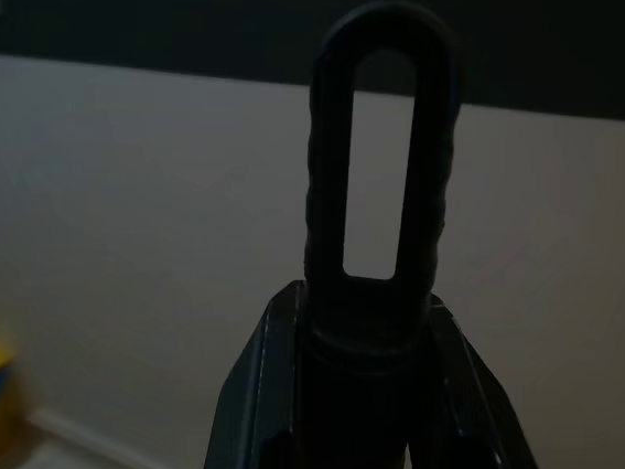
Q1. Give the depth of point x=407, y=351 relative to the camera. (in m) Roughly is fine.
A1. Looks like 0.07 meters.

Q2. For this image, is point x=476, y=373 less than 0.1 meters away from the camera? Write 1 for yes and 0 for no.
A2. 1

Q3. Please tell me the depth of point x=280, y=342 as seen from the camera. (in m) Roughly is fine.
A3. Roughly 0.07 meters.

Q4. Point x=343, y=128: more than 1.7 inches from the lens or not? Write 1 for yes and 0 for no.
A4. 1

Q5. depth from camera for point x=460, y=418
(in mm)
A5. I'd estimate 66 millimeters.

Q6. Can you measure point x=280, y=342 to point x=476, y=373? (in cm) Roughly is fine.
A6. Best guess: 3 centimeters.

